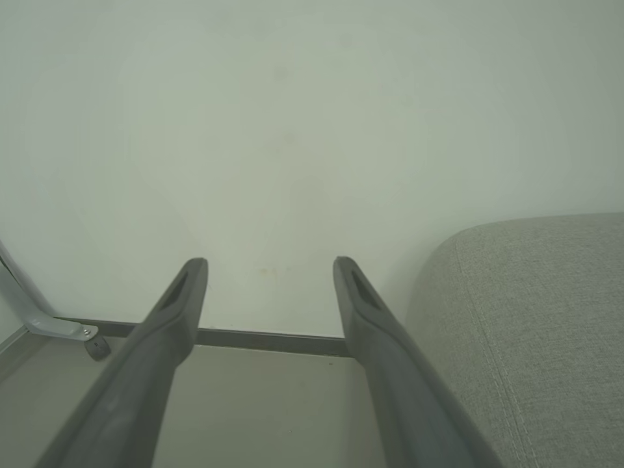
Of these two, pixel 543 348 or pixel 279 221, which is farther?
pixel 279 221

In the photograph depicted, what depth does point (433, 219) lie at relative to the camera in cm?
44.3

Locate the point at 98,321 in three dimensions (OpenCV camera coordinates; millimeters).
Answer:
(-513, 208, 705)

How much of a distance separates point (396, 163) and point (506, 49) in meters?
0.15

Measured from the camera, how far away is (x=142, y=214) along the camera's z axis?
0.53 m

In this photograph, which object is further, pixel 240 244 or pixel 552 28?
pixel 240 244

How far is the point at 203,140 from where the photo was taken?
1.459 feet

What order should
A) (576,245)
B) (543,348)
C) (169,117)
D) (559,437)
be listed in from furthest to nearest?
(169,117), (576,245), (543,348), (559,437)

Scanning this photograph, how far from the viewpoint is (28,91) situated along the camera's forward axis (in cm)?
45.0

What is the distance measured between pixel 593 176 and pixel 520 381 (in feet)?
0.98

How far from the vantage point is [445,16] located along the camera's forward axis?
336 mm

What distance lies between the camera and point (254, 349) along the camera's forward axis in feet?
2.14

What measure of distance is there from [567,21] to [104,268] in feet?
2.54

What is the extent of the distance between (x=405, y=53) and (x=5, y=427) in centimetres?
91.6

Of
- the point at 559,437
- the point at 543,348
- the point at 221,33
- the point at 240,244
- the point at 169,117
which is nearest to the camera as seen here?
the point at 559,437

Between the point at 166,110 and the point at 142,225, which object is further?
the point at 142,225

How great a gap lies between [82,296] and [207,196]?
451mm

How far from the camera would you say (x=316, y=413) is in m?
0.53

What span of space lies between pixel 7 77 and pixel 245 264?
46.2cm

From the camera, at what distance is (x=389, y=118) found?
0.39 metres

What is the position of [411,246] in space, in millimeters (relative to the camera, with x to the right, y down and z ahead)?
(141, 18, 470)

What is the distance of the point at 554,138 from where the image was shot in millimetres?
371

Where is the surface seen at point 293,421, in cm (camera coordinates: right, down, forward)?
(-3.1, 31.7, 51.5)
